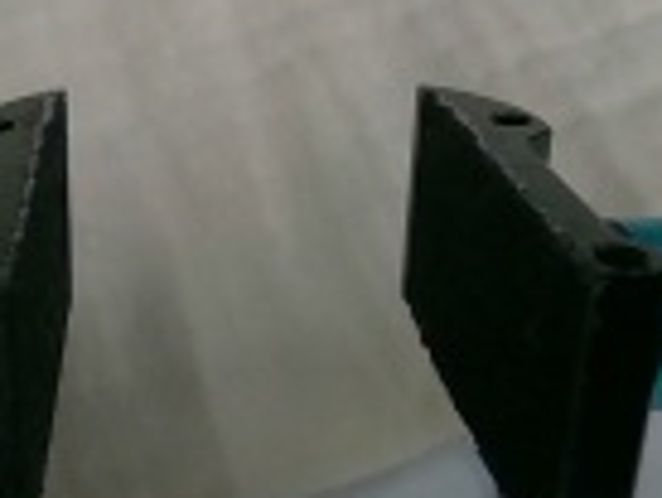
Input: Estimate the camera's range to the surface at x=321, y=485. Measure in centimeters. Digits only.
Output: 11.5
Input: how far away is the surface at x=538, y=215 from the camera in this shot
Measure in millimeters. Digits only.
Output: 81
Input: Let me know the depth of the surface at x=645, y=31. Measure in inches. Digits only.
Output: 5.6
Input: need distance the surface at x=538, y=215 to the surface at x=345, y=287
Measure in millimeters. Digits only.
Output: 46
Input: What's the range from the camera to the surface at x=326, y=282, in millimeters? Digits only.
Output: 124
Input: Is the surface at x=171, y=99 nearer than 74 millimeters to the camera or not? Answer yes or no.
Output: No
